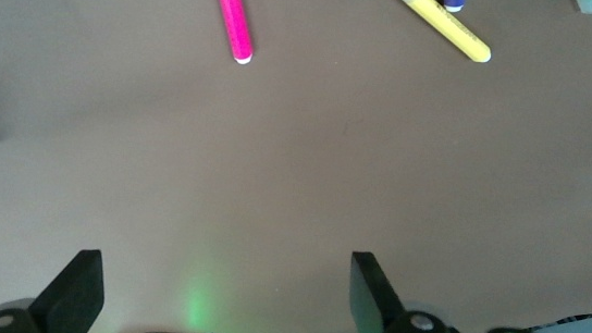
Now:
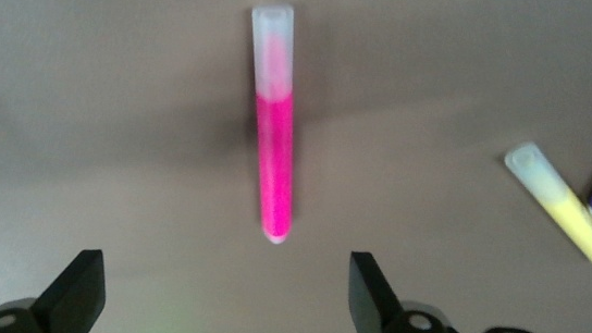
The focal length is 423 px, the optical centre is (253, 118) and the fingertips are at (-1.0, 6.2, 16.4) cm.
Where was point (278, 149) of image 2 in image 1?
out of view
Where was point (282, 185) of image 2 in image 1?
[236, 10]
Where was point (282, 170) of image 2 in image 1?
out of view
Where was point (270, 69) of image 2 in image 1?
out of view
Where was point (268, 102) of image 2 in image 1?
out of view
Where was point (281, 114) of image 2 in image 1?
out of view
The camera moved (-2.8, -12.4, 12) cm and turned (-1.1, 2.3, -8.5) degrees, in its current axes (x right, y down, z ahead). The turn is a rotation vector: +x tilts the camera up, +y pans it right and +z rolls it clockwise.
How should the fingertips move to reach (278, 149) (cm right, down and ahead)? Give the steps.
In image 1: out of view, so can't triangulate
Estimated depth ≈ 19.4 cm
Right of the camera = (x - centre x) × depth / focal length = (278 - 253) × 19.4 / 423 = 1.1 cm
Down from the camera = (y - centre y) × depth / focal length = (149 - 118) × 19.4 / 423 = 1.4 cm
Offset = (right, down, depth) - fingertips = (1.1, 1.4, 19.4) - (-1.0, 6.2, 16.4) = (2.1, -4.8, 3.0) cm
Between the fingers? no
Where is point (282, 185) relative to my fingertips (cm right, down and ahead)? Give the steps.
In image 1: (236, 10)
Lens distortion: small
Corrected for the turn = (236, 10) rotated by (1.1, -2.3, 8.5) degrees = (236, -1)
Parallax in y = -1 - 185 = -186 px
Pixels from centre = -1 - 118 = -119 px
Depth = (focal length × move down - pixels from centre × move ahead) / parallax = (423 × (-12.4) - (-119) × 12) / (-186) = (-5245.2 - (-1428)) / (-186) = -3817.2 / (-186) = 20.5 cm
Right of the camera = (x - centre x) × depth / focal length = (282 - 253) × 20.5 / 423 = 1.4 cm
Down from the camera = (y - centre y) × depth / focal length = (185 - 118) × 20.5 / 423 = 3.2 cm
Offset = (right, down, depth) - fingertips = (1.4, 3.2, 20.5) - (-1.0, 6.2, 16.4) = (2.4, -3.0, 4.1) cm
Between the fingers? no
